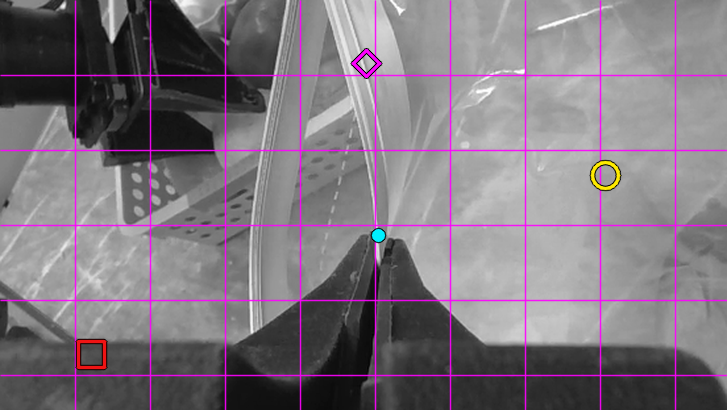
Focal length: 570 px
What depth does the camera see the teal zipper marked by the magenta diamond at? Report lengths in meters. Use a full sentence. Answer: The distance from the camera to the teal zipper marked by the magenta diamond is 0.124 m.
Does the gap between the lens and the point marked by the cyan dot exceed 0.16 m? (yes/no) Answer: no
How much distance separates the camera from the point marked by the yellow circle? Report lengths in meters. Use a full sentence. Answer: The point marked by the yellow circle is at a depth of 0.312 m.
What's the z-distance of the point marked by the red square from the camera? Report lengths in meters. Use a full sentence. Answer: In camera coordinates, the point marked by the red square has a depth of 0.035 m.
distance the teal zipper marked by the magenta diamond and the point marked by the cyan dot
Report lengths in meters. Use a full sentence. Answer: The 3D distance between the teal zipper marked by the magenta diamond and the point marked by the cyan dot comes to 0.038 m.
